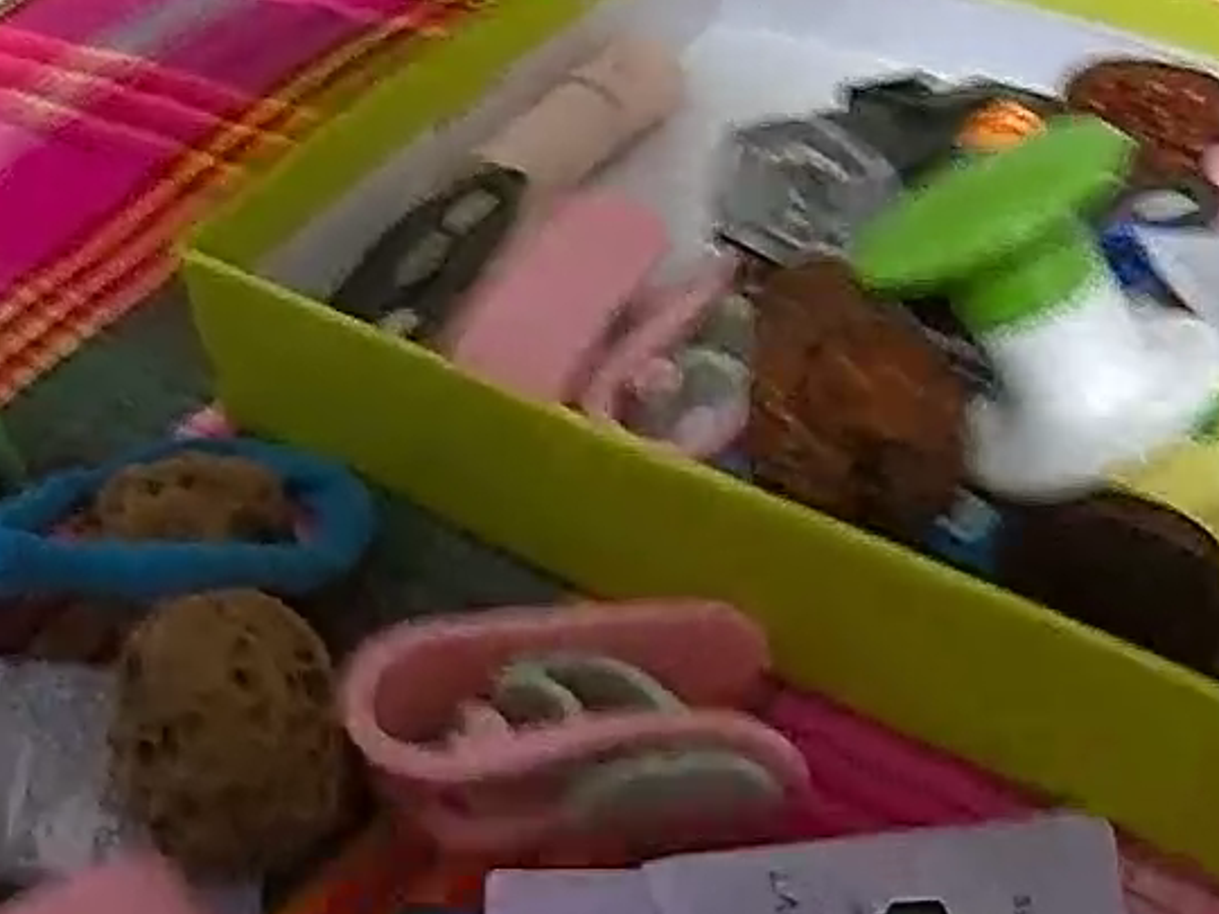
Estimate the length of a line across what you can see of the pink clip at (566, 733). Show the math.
True size ≈ 4.3 cm
Opposite edges: (360, 751), (753, 717)
Size in the image = √((753 − 360)² + (751 − 717)²) = 394 px
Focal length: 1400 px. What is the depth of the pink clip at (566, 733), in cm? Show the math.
Distance = focal length × true size / size in the image = 1400 × 4.3 / 394 = 15.3 cm
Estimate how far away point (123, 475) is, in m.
0.170
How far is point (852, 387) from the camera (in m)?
0.145
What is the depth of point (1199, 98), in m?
0.223
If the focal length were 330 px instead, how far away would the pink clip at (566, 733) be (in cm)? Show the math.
Distance = focal length × true size / size in the image = 330 × 4.3 / 394 = 3.6 cm
